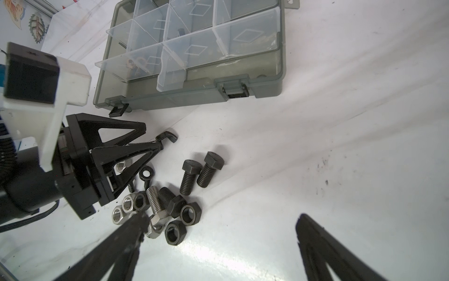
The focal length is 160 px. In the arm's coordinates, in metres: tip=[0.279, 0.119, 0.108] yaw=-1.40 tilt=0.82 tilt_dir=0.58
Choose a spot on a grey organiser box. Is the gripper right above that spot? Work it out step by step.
Grey organiser box: pixel (133, 91)
Going straight down, the gripper lands at: (250, 201)
Gap right in the picture ≈ -0.214 m
Gap up in the picture ≈ 0.177 m
Picture right, in the arm's axes = (cos(yaw), sin(yaw)) = (cos(-1.40), sin(-1.40)) = (0.170, -0.985)
Picture up, in the arm's axes = (-sin(yaw), cos(yaw)) = (0.985, 0.170)
Move = gap right * picture right + gap up * picture up = -0.214 * (0.170, -0.985) + 0.177 * (0.985, 0.170) = (0.138, 0.241) m
Target = tip + move = (0.279, 0.119) + (0.138, 0.241) = (0.417, 0.360) m
Distance to move = sqrt(0.138^2 + 0.241^2) = 0.278 m
Lined up (within 0.02 m)? 0.278 >= 0.02, so no
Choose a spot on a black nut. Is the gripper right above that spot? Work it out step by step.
Black nut: pixel (175, 230)
Going straight down, the gripper lands at: (250, 201)
Gap right in the picture ≈ -0.100 m
Gap up in the picture ≈ -0.037 m
Picture right, in the arm's axes = (cos(yaw), sin(yaw)) = (cos(-1.40), sin(-1.40)) = (0.170, -0.985)
Picture up, in the arm's axes = (-sin(yaw), cos(yaw)) = (0.985, 0.170)
Move = gap right * picture right + gap up * picture up = -0.100 * (0.170, -0.985) + (-0.037) * (0.985, 0.170) = (-0.053, 0.092) m
Target = tip + move = (0.279, 0.119) + (-0.053, 0.092) = (0.226, 0.211) m
Distance to move = sqrt((-0.053)^2 + 0.092^2) = 0.106 m
Lined up (within 0.02 m)? 0.106 >= 0.02, so no
